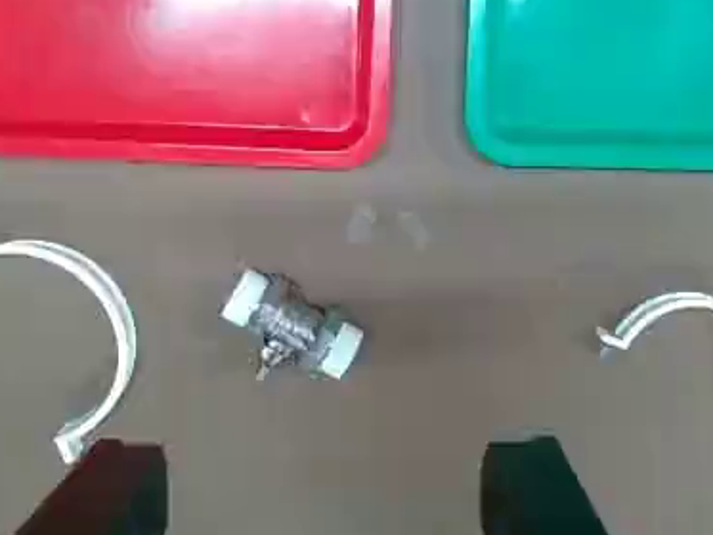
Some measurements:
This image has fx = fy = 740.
I'd like to know the distance between the spot at pixel x=417, y=449 and the spot at pixel x=561, y=419. (in cm)
Around 11.9 cm, point to point.
What distance separates the silvery metal fitting from the camera, in cm?
Somewhere near 54.0 cm.
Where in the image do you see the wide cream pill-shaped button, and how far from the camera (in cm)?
I don't see any wide cream pill-shaped button in this image.
Find the distance between the spot at pixel x=136, y=413 and the spot at pixel x=132, y=407. (in cm)
I get 0.6 cm.
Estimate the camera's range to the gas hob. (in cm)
I don't see the gas hob anywhere in the frame.
